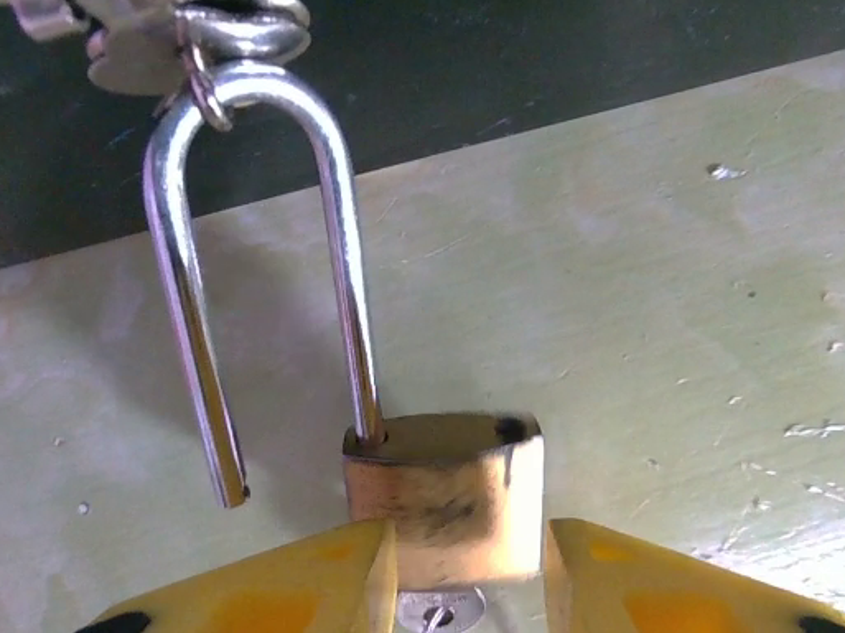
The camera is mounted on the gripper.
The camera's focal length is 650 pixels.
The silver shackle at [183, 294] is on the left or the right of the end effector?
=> left
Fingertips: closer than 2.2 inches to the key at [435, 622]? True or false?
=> true
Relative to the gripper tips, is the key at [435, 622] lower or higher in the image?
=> lower
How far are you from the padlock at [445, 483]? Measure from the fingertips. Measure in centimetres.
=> about 0.6 centimetres
